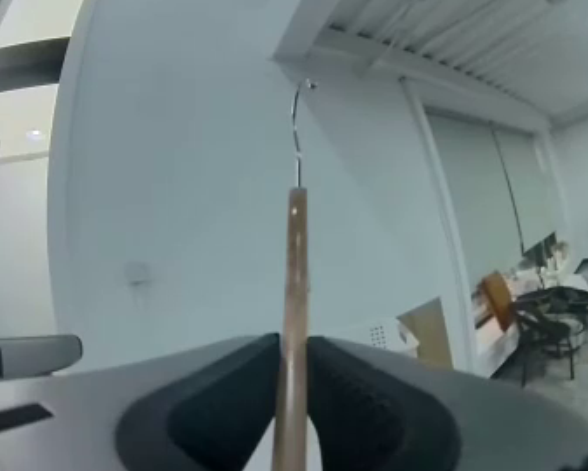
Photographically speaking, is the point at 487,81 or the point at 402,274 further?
the point at 487,81

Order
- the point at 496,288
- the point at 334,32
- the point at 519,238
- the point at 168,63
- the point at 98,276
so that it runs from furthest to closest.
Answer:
the point at 519,238
the point at 496,288
the point at 334,32
the point at 168,63
the point at 98,276

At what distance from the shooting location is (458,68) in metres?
1.982

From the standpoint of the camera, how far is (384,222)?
152.6 centimetres

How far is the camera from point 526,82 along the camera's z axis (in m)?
2.231

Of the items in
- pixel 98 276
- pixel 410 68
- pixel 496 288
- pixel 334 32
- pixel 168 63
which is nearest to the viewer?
pixel 98 276

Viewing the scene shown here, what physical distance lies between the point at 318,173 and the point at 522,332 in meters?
2.360

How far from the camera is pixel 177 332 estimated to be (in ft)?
3.394

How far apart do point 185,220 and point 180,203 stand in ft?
0.265

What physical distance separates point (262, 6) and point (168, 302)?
6.109 ft

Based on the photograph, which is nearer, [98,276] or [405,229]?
[98,276]

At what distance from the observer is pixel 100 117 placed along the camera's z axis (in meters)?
0.976

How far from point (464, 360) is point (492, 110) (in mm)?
2708

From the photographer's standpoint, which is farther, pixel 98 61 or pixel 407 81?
pixel 407 81

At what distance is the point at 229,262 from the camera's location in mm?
1154

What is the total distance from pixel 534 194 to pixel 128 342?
4.831 metres

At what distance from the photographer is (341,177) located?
1434 millimetres

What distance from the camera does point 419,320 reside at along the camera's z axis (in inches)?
60.86

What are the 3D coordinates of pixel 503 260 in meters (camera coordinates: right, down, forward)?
(2.285, 0.328, 2.447)

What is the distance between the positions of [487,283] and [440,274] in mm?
947

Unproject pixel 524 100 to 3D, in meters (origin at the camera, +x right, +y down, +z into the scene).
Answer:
(3.286, -1.829, 2.698)

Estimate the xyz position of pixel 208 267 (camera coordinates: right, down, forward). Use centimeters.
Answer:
(-37.0, 14.4, 111.8)

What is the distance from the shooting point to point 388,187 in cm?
157.4
